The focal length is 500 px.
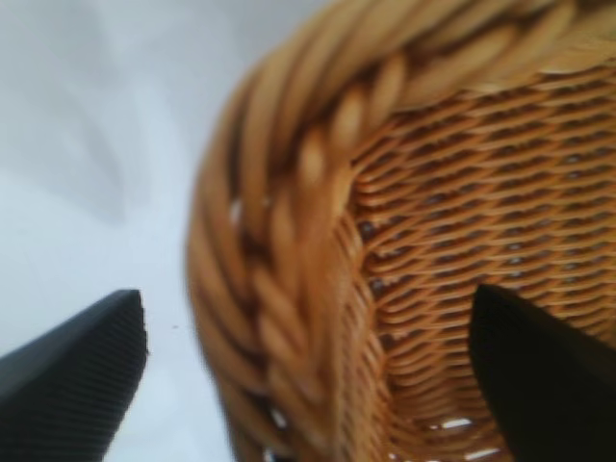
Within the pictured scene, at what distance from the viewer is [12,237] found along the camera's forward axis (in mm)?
146

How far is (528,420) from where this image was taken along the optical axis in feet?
0.32

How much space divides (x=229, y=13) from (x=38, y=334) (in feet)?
0.38

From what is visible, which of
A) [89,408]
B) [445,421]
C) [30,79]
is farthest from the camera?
[445,421]

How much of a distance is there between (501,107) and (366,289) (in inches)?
2.61

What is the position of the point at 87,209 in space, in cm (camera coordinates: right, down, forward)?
(-6.7, -0.2, 14.7)

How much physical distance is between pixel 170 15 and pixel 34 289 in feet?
0.30

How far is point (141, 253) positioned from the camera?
15.5 centimetres

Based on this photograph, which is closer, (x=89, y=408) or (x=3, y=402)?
(x=3, y=402)

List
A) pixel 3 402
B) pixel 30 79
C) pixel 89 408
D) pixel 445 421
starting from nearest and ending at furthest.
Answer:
pixel 3 402, pixel 89 408, pixel 30 79, pixel 445 421

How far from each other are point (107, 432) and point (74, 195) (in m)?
0.07

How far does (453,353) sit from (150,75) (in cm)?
13.2

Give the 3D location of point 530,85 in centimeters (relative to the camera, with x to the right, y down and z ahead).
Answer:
(6.2, -3.8, 14.2)

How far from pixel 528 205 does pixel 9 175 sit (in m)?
0.15

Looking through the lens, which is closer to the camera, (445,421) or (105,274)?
(105,274)

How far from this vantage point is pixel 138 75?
0.14 metres

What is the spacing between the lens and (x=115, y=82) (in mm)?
137

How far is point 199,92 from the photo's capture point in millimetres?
142

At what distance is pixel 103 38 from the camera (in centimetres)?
13.3

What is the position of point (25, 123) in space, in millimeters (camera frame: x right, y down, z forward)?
(-78, -26, 136)

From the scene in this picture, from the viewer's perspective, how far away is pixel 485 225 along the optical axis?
0.506 feet

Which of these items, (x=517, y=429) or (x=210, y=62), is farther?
(x=210, y=62)

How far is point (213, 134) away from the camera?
5.74 inches
